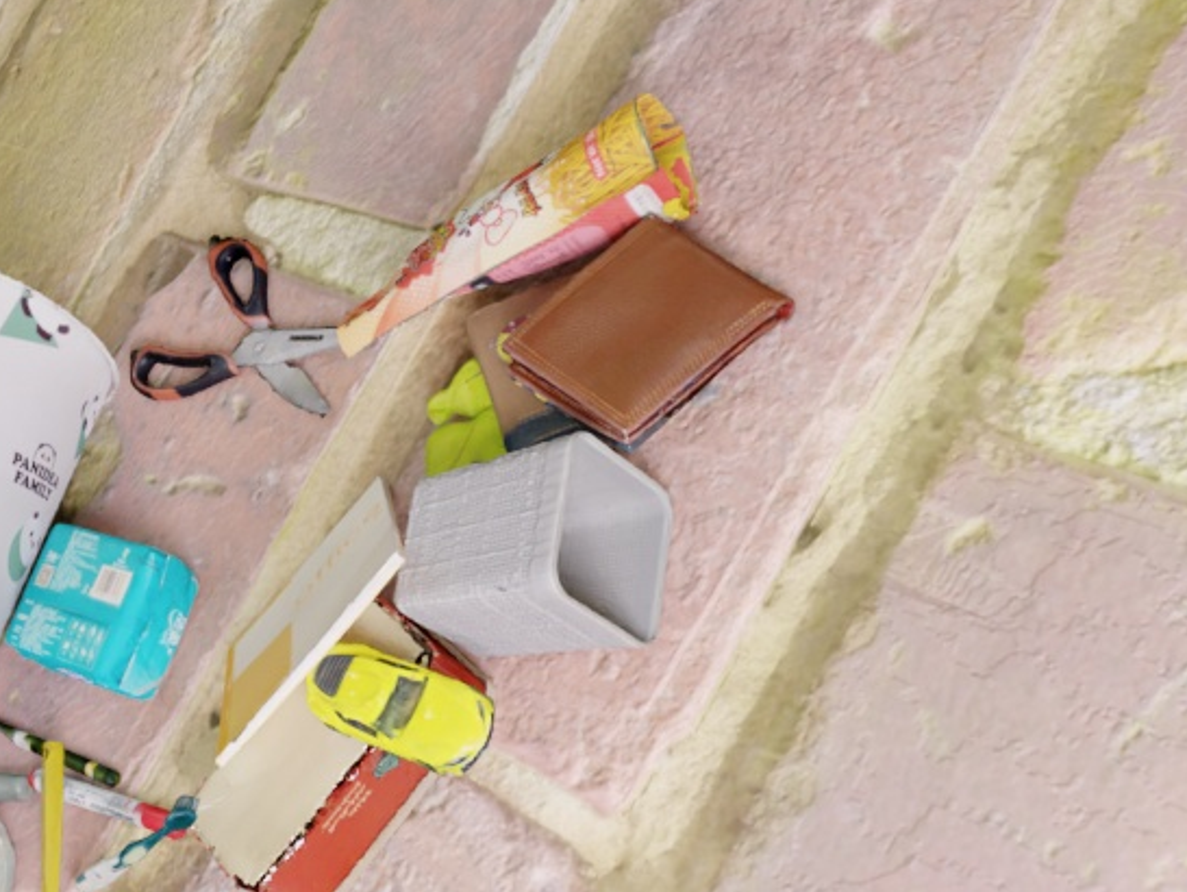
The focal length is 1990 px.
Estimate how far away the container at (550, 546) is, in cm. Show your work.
Edge pixels: (403, 542), (671, 542)
Physical size ≈ 13.9 cm
Size in the image = 671 - 403 = 268 px
Distance = focal length * physical size / size in the image = 1990 * 13.9 / 268 = 103.2 cm
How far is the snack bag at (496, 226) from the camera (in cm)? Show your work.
Edge pixels: (336, 326), (695, 177)
Physical size ≈ 22.2 cm
Size in the image = sqrt((695 - 336)^2 + (326 - 177)^2) = 389 px
Distance = focal length * physical size / size in the image = 1990 * 22.2 / 389 = 113.6 cm
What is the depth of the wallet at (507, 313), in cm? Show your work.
Edge pixels: (525, 284), (525, 447)
Physical size ≈ 9.0 cm
Size in the image = 447 - 284 = 163 px
Distance = focal length * physical size / size in the image = 1990 * 9.0 / 163 = 109.9 cm
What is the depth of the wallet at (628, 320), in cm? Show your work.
Edge pixels: (553, 403), (725, 257)
Physical size ≈ 11.9 cm
Size in the image = sqrt((725 - 553)^2 + (403 - 257)^2) = 226 px
Distance = focal length * physical size / size in the image = 1990 * 11.9 / 226 = 104.8 cm
